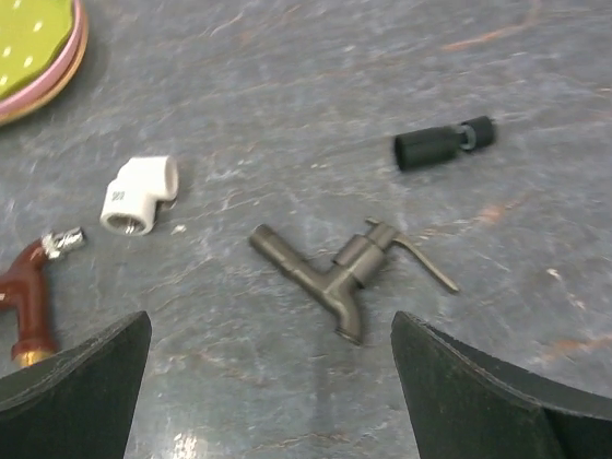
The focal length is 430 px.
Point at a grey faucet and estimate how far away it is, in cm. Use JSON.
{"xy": [361, 258], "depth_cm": 27.3}
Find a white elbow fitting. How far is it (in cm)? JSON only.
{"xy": [148, 181], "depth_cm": 31.7}
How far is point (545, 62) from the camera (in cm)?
34.9
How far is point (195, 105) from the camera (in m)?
0.385
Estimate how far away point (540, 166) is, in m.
0.312
